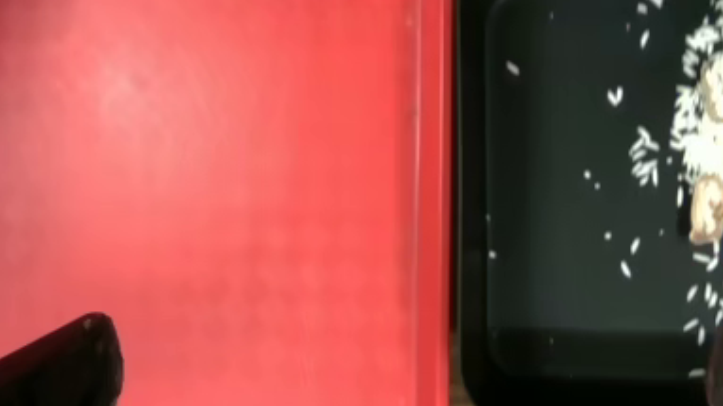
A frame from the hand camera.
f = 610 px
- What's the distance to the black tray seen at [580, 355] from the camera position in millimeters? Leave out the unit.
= 254
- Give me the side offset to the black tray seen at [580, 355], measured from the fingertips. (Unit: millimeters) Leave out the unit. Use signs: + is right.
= 69
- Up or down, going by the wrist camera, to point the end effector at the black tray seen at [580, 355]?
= down
